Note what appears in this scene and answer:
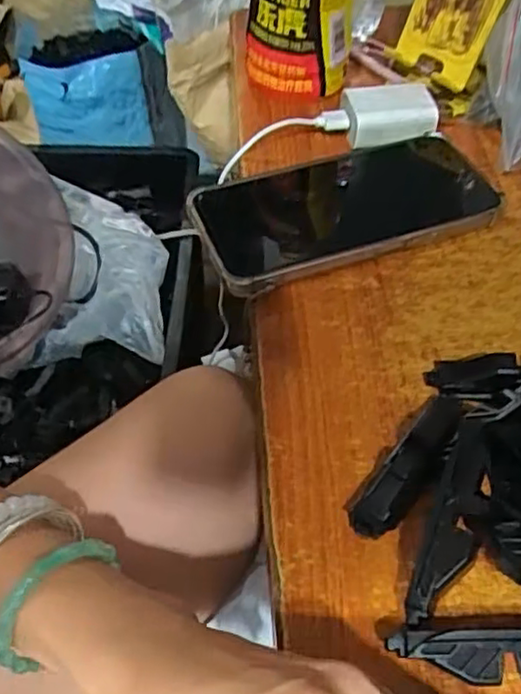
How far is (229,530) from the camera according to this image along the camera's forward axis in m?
0.320

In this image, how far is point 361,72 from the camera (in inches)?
19.33

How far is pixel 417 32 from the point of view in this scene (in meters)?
0.454

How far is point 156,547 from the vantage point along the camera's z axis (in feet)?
1.006

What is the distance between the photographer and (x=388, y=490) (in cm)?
26.0

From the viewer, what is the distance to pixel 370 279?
0.356 metres

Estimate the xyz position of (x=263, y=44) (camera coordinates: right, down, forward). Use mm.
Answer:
(2, -194, 447)

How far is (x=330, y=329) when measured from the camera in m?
0.336

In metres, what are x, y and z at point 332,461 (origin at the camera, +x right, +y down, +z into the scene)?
(0.032, 0.050, 0.288)

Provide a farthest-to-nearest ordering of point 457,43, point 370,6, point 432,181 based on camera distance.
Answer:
point 432,181 → point 370,6 → point 457,43

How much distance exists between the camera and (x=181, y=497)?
312mm

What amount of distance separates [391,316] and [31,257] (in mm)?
561

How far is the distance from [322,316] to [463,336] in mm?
71

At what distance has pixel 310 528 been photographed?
0.268 meters

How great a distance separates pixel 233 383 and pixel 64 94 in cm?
68.3

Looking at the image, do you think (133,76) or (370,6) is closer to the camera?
(370,6)

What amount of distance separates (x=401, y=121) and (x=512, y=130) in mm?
66

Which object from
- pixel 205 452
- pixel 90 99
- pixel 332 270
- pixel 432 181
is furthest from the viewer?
pixel 90 99

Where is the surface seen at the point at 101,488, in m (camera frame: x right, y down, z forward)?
(-0.075, 0.067, 0.314)

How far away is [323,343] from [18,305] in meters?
0.490

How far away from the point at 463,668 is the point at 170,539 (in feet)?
0.472

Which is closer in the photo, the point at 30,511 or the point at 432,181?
the point at 30,511

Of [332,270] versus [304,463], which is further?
[332,270]
